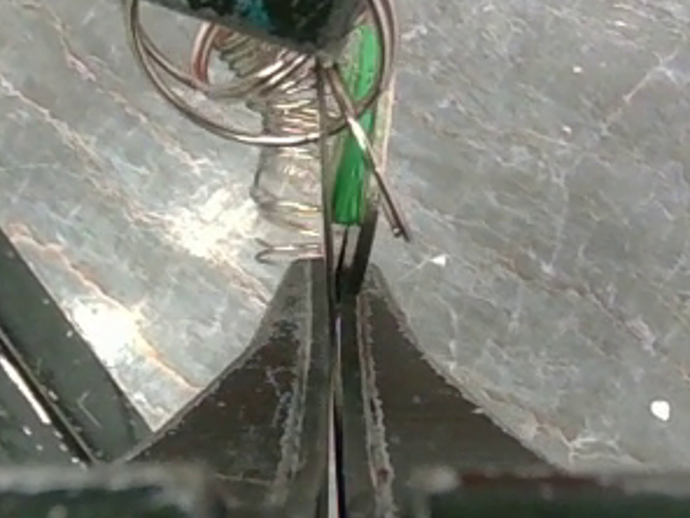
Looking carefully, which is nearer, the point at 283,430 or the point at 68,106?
the point at 283,430

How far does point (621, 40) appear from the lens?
0.403 meters

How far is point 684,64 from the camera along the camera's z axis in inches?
15.77

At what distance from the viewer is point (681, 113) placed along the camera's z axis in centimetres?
39.7

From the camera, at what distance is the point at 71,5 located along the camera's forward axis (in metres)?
0.411

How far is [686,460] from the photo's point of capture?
37.4 centimetres

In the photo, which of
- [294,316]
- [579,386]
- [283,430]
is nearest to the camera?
[283,430]

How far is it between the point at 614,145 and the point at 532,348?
0.087 meters

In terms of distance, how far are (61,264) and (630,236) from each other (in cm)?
22.1

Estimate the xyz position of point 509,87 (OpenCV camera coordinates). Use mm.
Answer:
(66, -69, 401)

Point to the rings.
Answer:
[217,73]

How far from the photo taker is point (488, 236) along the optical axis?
39.0 cm

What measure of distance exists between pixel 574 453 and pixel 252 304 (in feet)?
0.432

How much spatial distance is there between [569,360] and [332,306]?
27.3cm

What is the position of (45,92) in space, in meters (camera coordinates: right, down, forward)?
(-0.122, -0.068, 0.405)

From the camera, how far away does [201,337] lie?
386mm

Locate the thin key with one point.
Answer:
[388, 199]

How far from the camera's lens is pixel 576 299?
1.265 feet

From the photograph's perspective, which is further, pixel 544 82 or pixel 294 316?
pixel 544 82
